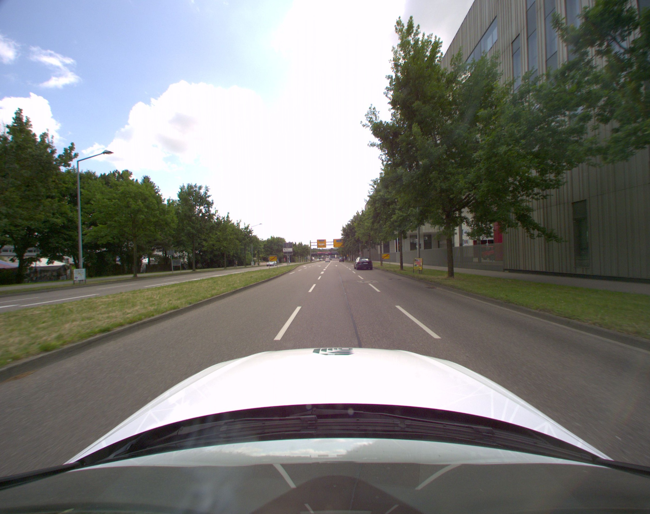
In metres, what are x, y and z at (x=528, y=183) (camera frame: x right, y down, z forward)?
(9.24, -3.31, 11.32)

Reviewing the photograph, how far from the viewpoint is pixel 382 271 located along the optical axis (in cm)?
2334

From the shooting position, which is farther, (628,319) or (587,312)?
(587,312)

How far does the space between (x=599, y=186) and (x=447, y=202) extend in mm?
7175

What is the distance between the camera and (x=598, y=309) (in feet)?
18.5

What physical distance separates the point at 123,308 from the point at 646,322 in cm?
1129

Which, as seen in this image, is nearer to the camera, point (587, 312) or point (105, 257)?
point (587, 312)

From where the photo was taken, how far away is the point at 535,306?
20.6 feet

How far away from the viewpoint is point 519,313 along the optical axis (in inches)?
242

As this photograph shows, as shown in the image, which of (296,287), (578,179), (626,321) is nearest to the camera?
(626,321)

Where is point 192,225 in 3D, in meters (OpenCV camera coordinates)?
(-17.52, -3.77, 31.09)

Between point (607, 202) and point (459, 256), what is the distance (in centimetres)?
1425

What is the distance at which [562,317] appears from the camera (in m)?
5.30

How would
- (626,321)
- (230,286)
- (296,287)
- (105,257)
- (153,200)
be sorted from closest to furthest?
(626,321) < (230,286) < (296,287) < (153,200) < (105,257)

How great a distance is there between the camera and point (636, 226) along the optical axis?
412 inches

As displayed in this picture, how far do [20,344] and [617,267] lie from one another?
19.7m

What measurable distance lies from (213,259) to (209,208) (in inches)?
766

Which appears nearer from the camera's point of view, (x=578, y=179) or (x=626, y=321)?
(x=626, y=321)

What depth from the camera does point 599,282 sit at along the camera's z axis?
1079cm

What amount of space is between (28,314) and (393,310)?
9441mm

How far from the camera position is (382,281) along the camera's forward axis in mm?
13902

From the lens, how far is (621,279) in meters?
11.3

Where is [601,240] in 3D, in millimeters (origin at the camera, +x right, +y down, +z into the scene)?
(13352, -718, 11957)
